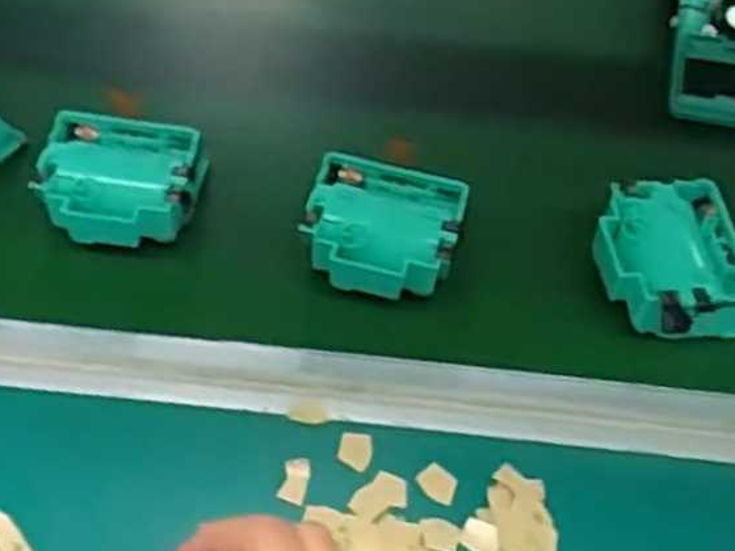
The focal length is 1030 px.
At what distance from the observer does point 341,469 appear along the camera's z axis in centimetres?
46.2

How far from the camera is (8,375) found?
471 mm

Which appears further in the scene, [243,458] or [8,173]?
[8,173]

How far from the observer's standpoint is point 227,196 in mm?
554

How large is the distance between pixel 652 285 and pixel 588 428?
7.6cm

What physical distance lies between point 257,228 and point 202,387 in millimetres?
101

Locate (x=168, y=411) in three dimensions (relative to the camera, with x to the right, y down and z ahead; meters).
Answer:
(-0.091, 0.062, 0.469)

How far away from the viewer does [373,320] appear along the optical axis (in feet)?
1.706

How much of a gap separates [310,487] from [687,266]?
8.24 inches

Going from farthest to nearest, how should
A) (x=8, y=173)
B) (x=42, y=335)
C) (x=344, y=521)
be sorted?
1. (x=8, y=173)
2. (x=42, y=335)
3. (x=344, y=521)

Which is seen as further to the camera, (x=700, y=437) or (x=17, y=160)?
(x=17, y=160)

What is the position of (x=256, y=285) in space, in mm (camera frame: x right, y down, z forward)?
(-57, 5, 526)

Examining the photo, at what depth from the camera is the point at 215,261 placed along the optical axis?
1.740 ft

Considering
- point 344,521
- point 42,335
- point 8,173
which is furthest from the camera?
point 8,173

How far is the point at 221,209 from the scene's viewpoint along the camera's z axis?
1.798 ft

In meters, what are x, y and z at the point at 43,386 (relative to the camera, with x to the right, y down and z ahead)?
(-0.150, 0.051, 0.470)

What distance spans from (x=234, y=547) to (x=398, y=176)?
22.3 centimetres

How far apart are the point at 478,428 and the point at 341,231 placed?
0.114 meters

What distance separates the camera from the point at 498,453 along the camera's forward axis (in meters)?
0.471

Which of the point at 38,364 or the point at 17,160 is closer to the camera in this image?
the point at 38,364

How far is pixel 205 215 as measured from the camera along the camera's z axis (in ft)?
1.791

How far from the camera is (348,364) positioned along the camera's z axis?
0.496 meters

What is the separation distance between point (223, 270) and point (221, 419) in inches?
3.54
